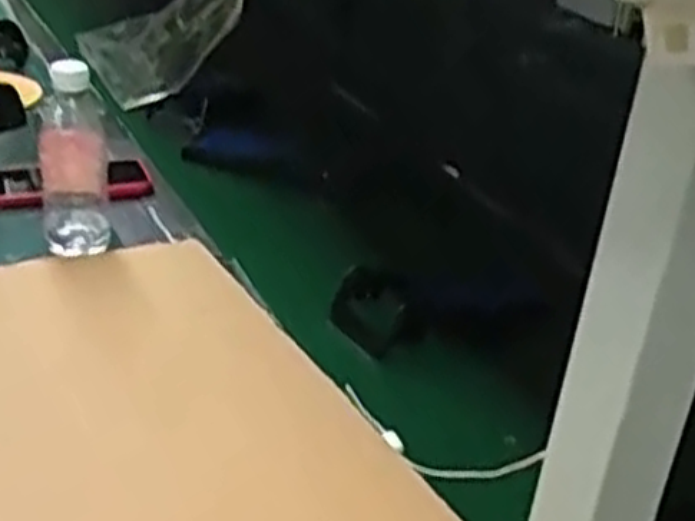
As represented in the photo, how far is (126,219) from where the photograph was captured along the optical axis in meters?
0.969

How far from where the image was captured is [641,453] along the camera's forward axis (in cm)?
45.3

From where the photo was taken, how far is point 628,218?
431mm

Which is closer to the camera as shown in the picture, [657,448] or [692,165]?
[692,165]

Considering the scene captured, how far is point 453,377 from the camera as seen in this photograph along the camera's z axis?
902 mm

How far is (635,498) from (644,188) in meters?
0.144

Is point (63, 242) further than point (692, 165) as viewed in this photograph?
Yes

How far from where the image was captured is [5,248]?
0.882 metres

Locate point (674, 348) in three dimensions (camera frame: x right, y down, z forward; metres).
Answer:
(0.134, 0.036, 0.431)

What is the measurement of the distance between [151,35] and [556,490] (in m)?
0.283

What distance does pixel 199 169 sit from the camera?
1222mm

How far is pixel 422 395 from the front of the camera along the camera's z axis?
0.896 metres

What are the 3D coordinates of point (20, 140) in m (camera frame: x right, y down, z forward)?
(-0.321, -0.117, 1.037)

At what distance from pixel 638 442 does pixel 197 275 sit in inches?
17.63

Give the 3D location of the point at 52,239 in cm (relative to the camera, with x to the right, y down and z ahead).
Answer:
(-25.2, -1.7, 89.7)

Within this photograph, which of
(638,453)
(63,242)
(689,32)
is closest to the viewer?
(689,32)

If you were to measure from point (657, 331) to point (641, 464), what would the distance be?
0.226ft

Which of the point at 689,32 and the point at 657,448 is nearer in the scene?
the point at 689,32

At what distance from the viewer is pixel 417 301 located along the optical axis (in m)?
0.922

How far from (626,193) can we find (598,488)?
0.427 feet

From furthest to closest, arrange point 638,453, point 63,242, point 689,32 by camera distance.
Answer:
point 63,242, point 638,453, point 689,32

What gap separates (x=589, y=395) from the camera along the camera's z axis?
1.499 feet

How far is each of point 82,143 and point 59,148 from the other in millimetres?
19
